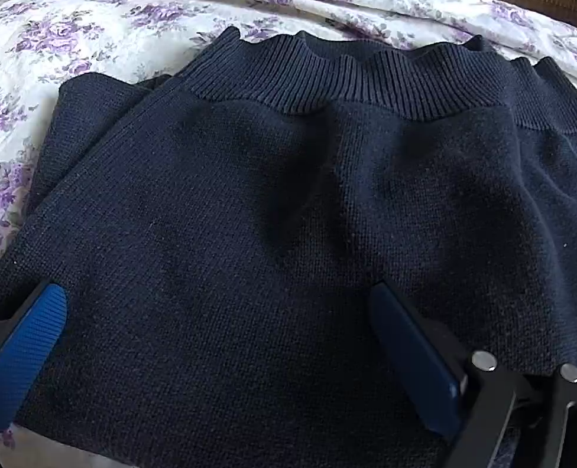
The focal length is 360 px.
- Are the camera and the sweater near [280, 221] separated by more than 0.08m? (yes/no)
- Yes.
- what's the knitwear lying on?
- floral-print fabric
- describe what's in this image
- A dark navy knitted garment with a ribbed edge lies rumpled on white fabric with a purple floral print, with blue-padded gripper fingers at the lower left and lower right.
